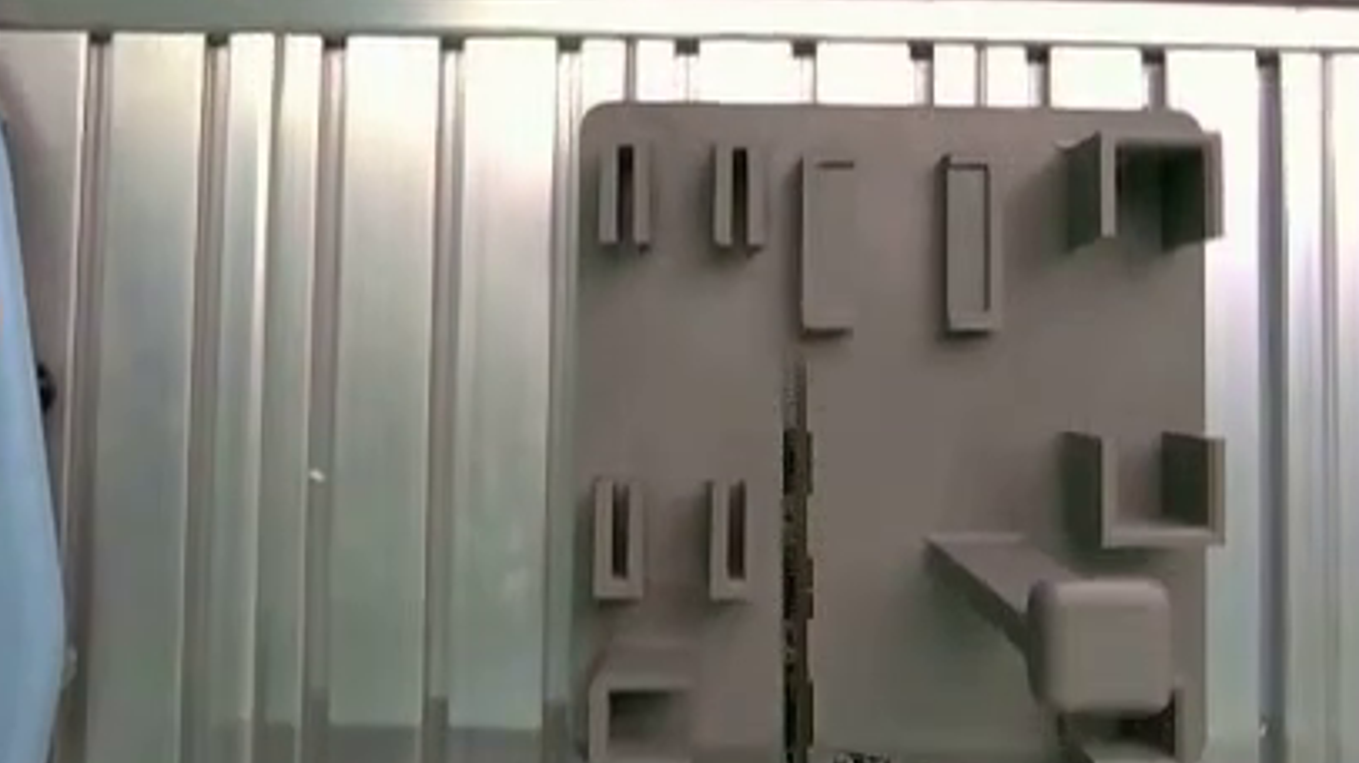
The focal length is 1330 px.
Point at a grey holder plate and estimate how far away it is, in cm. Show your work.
Pixel: (982, 272)
Edges: (898, 753), (902, 110)
Size in the image = sqrt((902 - 898)**2 + (753 - 110)**2) = 643 px
Actual size ~ 21.1 cm
Distance = focal length * actual size / size in the image = 1330 * 21.1 / 643 = 43.6 cm
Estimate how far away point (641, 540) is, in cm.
40.9
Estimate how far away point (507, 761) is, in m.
0.435
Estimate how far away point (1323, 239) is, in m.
0.448
